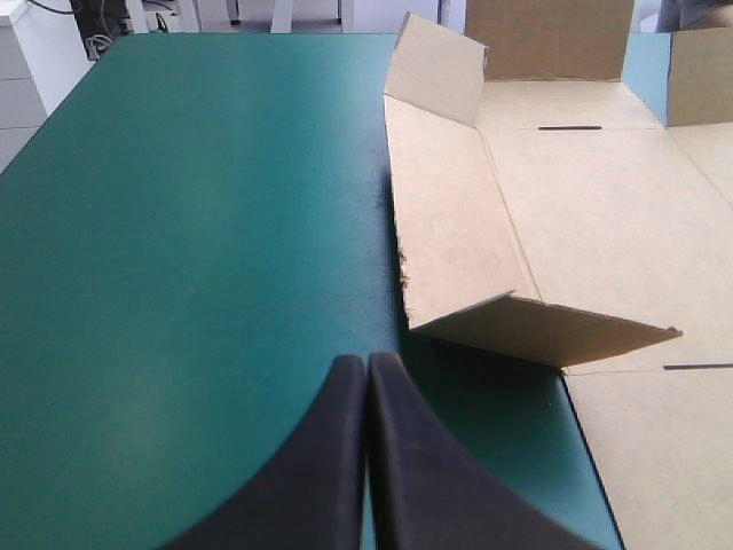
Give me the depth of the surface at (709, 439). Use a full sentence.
Seen from the camera, the surface at (709, 439) lies at a depth of 30.0 cm.
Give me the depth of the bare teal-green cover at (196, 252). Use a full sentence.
Seen from the camera, the bare teal-green cover at (196, 252) lies at a depth of 41.2 cm.
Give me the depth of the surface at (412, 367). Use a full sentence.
Seen from the camera, the surface at (412, 367) lies at a depth of 33.4 cm.
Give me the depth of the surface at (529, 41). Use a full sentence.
Seen from the camera, the surface at (529, 41) lies at a depth of 61.5 cm.
